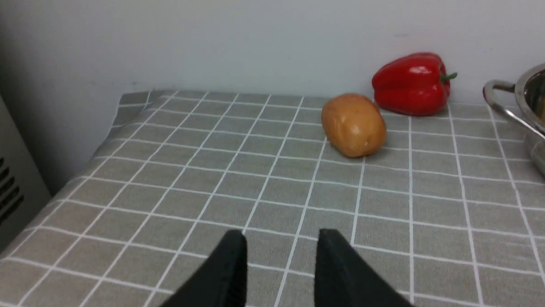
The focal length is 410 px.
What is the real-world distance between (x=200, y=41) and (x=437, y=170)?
14.13 inches

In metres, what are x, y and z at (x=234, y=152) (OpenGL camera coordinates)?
(-0.044, 0.001, -0.466)

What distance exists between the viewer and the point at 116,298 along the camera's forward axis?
30.3 centimetres

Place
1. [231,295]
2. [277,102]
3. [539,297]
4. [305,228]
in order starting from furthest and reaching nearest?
1. [277,102]
2. [305,228]
3. [539,297]
4. [231,295]

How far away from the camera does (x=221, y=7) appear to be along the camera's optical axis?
1.786ft

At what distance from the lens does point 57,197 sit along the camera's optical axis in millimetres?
405

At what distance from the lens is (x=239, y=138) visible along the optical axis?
492 millimetres

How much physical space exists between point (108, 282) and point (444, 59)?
0.459 metres

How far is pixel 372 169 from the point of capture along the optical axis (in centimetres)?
42.8

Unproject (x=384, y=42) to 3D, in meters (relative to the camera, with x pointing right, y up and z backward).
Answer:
(0.144, 0.142, -0.528)

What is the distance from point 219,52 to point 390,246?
374 mm

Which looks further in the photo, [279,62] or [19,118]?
[19,118]

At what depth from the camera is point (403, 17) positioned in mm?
506

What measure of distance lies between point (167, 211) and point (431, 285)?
0.765 feet

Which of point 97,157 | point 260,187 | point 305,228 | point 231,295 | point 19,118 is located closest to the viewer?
point 231,295

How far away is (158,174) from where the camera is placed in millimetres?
434

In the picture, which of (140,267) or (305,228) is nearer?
(140,267)

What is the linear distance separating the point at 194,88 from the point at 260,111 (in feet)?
0.448

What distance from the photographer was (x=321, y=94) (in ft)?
1.932

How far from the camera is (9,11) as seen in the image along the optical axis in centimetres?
61.1

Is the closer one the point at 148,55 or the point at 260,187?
the point at 260,187

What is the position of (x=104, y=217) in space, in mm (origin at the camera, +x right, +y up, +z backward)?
(-155, -59, -378)

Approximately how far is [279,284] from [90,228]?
180 millimetres
